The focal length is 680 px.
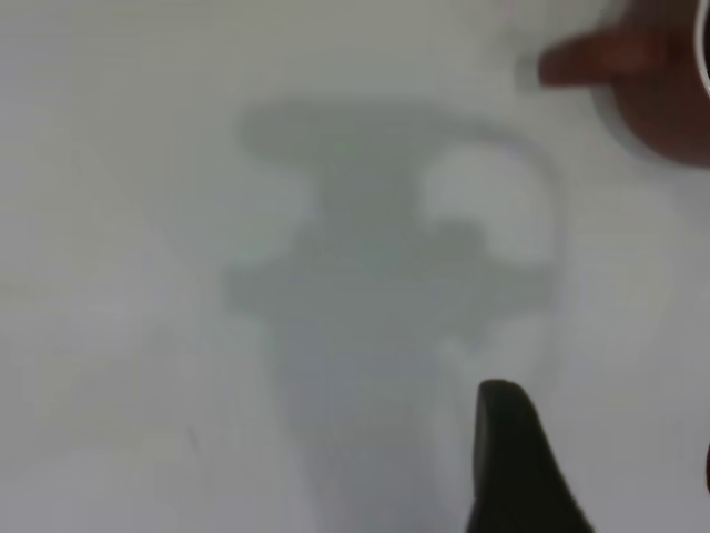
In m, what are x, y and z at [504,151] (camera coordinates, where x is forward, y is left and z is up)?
(0.337, -0.070, 0.061)

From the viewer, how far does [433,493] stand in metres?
0.363

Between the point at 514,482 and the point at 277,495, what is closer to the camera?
the point at 514,482

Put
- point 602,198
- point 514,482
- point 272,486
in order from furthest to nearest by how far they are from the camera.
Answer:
point 272,486 > point 602,198 > point 514,482

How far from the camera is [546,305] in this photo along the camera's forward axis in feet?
1.134

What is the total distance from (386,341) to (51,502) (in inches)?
8.15

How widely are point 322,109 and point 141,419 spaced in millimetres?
191

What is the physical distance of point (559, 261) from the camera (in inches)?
13.47

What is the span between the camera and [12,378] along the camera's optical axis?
0.370 metres

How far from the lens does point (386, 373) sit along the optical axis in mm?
356

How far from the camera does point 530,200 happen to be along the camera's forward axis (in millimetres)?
339

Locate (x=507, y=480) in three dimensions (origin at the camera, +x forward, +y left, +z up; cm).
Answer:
(9.1, -1.9, -2.7)

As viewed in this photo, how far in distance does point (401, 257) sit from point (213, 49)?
5.48 inches

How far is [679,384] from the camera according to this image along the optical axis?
0.346 m

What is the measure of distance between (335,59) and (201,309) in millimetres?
145

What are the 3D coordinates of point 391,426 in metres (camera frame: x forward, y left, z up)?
(0.360, -0.015, -0.081)

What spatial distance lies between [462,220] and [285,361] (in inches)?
4.64

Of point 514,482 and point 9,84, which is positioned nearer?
point 514,482

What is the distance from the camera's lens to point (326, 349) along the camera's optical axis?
14.02 inches

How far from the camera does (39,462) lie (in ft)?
1.234

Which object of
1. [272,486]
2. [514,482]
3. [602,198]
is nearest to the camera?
[514,482]

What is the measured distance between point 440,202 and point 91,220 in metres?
0.181

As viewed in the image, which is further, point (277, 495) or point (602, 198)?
point (277, 495)
